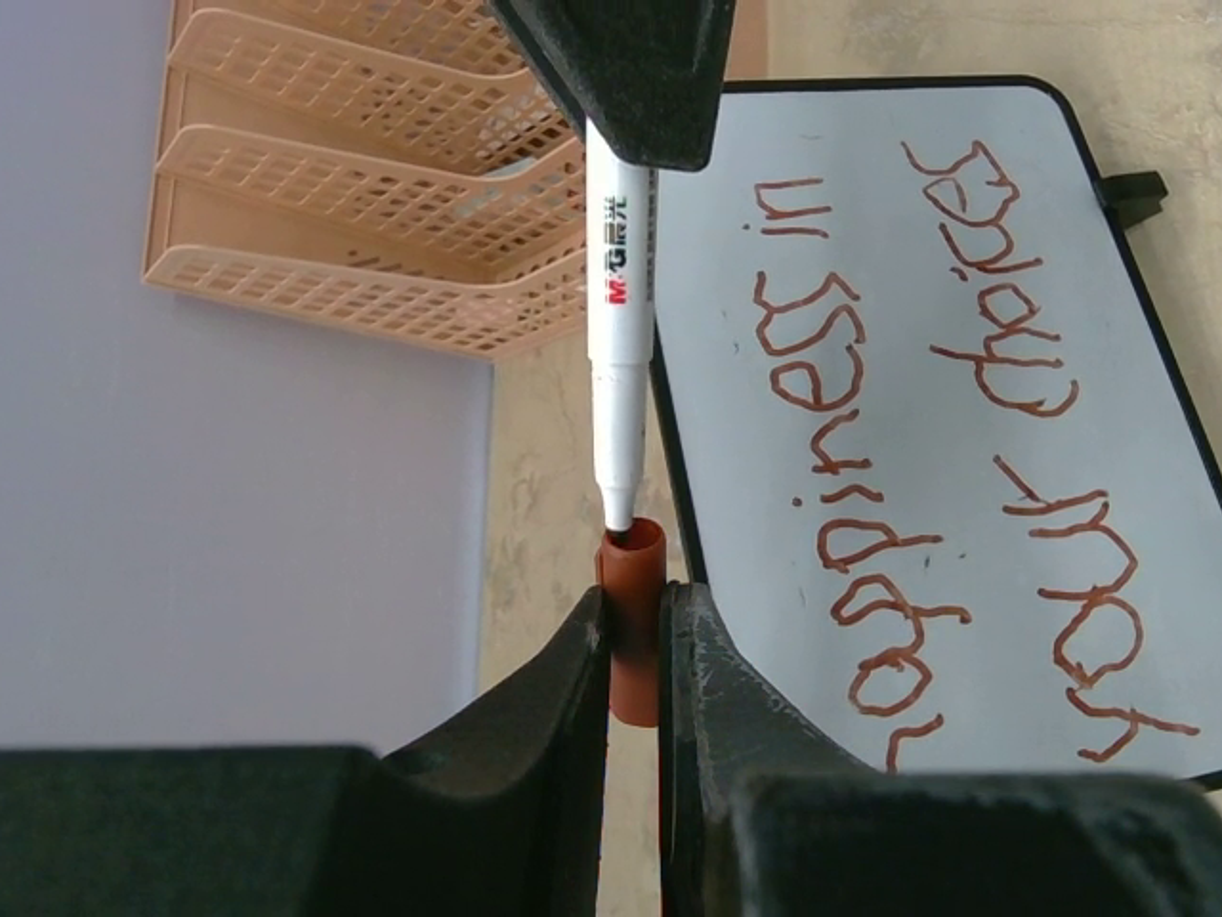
(1) What length does the white marker have?
Solution: In real life, the white marker is about 5.8 centimetres long.
(2) The whiteboard — depth?
Solution: The depth at the whiteboard is 28.3 centimetres.
